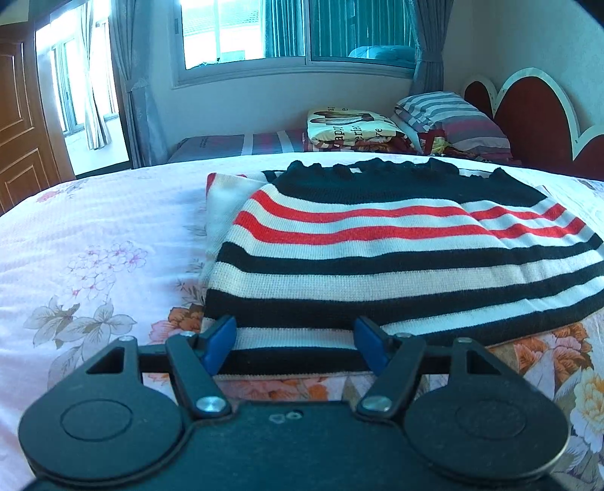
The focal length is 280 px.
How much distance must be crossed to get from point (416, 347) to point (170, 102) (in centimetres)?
188.6

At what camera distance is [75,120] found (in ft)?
7.983

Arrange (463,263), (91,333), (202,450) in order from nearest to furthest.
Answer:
(202,450)
(91,333)
(463,263)

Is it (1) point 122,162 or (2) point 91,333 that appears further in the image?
(1) point 122,162

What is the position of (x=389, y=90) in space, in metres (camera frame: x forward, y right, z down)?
(1.570, 0.615, -1.098)

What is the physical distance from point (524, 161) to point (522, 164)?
0.077 ft

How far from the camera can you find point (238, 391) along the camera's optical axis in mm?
134

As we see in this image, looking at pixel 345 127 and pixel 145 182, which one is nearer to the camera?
pixel 145 182

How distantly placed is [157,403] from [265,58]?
1.890 meters

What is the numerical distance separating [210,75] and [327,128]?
91.3cm

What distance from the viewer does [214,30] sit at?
135.0 cm

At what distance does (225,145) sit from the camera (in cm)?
143.5

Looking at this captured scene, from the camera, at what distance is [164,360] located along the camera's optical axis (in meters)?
0.087

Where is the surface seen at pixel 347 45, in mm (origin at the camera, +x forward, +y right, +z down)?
(1549, 356, -1479)

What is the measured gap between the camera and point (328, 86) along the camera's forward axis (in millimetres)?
1538

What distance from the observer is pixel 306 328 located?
0.163 metres

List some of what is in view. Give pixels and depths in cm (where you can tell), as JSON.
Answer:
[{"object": "wooden door", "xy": [19, 125]}, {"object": "floral bed sheet", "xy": [94, 257], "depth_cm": 22.8}, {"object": "red headboard", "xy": [536, 117]}, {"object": "folded printed blanket", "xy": [351, 128], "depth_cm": 117.1}, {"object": "striped knit sweater", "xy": [378, 261], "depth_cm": 20.0}]

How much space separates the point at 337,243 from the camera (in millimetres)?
217
